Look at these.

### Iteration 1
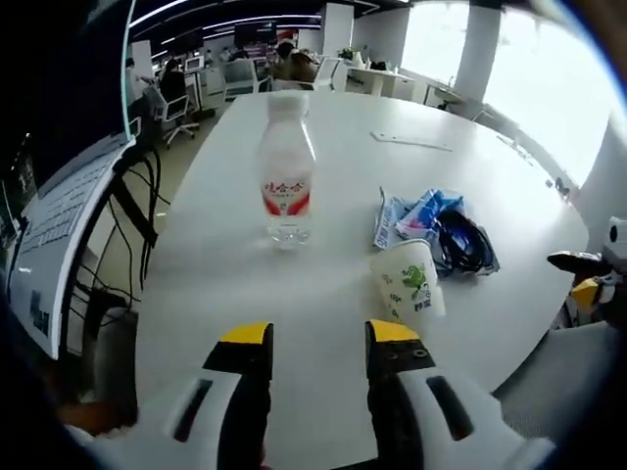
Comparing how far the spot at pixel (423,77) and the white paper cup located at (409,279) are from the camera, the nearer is the white paper cup located at (409,279).
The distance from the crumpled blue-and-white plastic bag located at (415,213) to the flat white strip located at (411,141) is 34 centimeters.
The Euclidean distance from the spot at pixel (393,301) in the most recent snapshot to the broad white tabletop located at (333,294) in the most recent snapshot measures 7 centimeters.

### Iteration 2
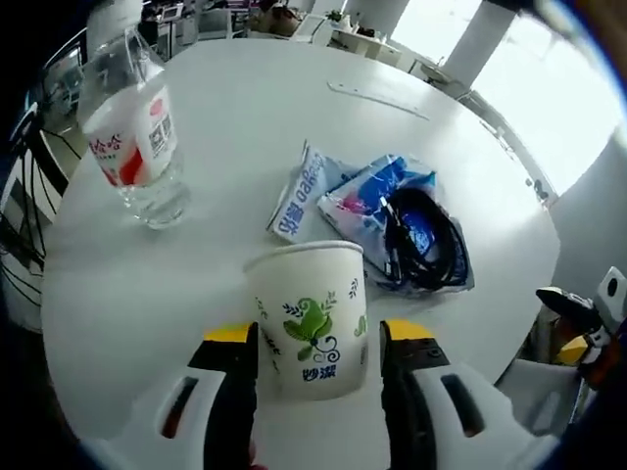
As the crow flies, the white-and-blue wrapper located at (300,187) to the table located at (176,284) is 13 centimeters.
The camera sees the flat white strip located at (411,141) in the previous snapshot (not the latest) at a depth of 50 centimeters.
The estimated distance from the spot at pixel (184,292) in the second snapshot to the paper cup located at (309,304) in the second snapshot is 10 centimeters.
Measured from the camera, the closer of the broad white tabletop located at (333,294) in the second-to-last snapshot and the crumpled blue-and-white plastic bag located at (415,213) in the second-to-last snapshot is the broad white tabletop.
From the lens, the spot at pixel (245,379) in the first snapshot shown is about 6 centimeters away.
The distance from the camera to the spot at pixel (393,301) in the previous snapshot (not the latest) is 18 centimeters.
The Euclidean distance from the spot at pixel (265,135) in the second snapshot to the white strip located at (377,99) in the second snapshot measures 31 centimeters.
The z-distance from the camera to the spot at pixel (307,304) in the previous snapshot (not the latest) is 21 centimeters.
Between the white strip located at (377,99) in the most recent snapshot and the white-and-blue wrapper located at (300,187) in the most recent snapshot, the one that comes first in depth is the white-and-blue wrapper.
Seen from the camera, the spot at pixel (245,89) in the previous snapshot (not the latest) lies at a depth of 188 centimeters.
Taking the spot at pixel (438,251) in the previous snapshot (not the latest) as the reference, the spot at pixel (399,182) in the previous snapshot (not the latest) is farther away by 14 centimeters.
